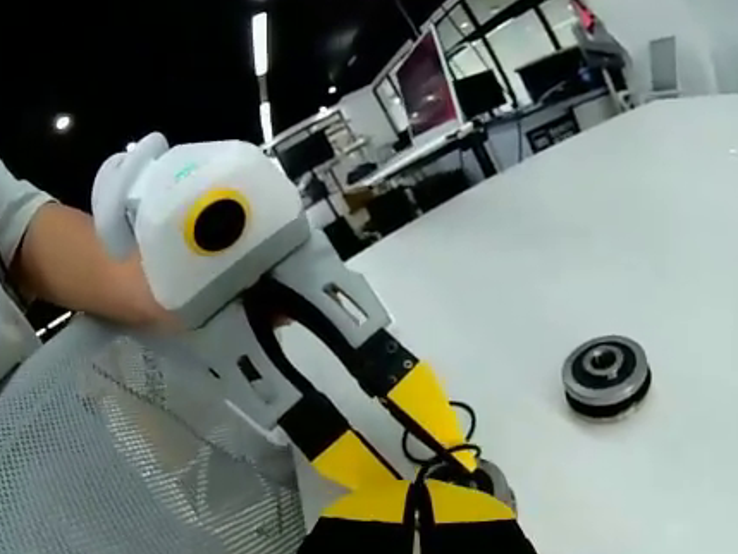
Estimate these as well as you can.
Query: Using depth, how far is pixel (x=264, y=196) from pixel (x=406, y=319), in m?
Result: 0.205 m or so.
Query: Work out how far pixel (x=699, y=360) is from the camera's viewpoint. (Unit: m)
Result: Roughly 0.115 m from the viewpoint.
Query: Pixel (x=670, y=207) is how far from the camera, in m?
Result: Looks like 0.241 m.
